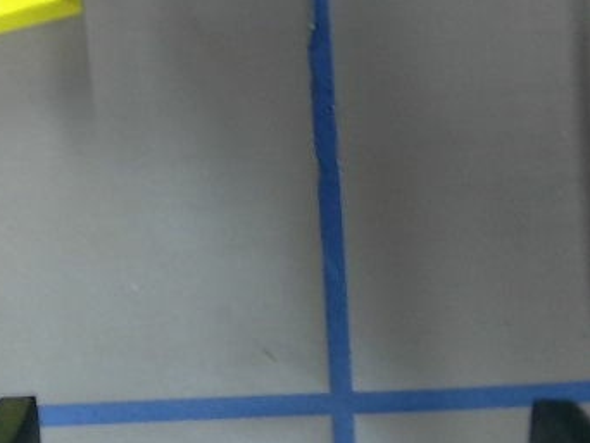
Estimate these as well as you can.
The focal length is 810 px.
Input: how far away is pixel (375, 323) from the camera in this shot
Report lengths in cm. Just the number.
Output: 37.1
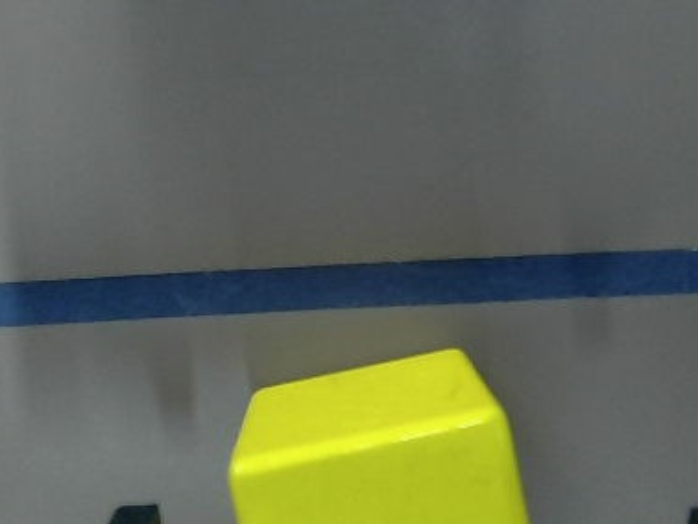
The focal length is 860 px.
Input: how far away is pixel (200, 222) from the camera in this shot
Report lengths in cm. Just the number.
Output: 19.0
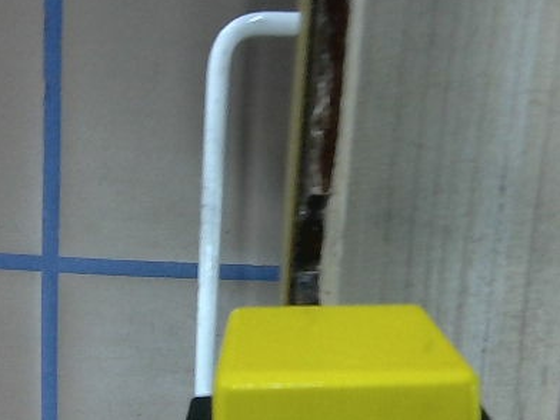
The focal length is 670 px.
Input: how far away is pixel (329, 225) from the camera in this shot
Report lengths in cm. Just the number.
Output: 22.5
